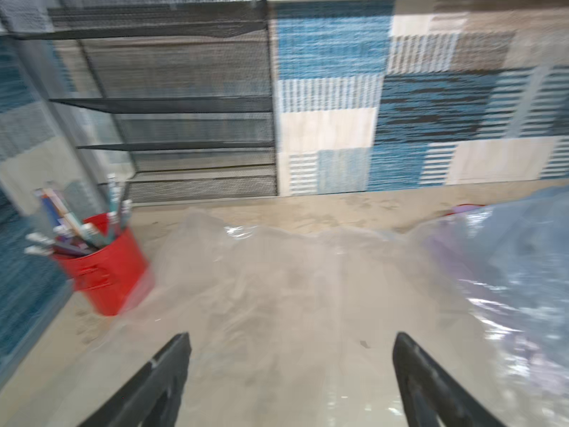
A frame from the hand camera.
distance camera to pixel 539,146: 58.0 cm
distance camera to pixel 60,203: 33.3 cm
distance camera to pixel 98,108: 47.6 cm
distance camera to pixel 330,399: 26.9 cm
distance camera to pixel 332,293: 37.3 cm
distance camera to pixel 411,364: 8.0 cm
